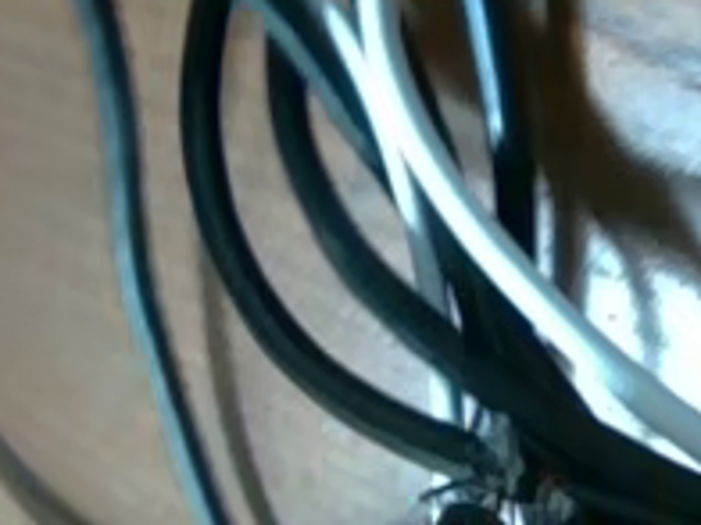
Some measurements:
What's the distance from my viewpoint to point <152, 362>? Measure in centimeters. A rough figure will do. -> Depth: 17 cm.
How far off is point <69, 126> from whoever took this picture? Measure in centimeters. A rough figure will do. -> Depth: 17 cm.
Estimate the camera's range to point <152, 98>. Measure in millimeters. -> It's about 155 mm away.
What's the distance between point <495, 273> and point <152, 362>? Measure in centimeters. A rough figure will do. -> approx 8 cm
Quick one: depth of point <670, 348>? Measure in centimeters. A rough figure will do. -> Approximately 12 cm.
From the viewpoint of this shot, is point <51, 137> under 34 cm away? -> Yep
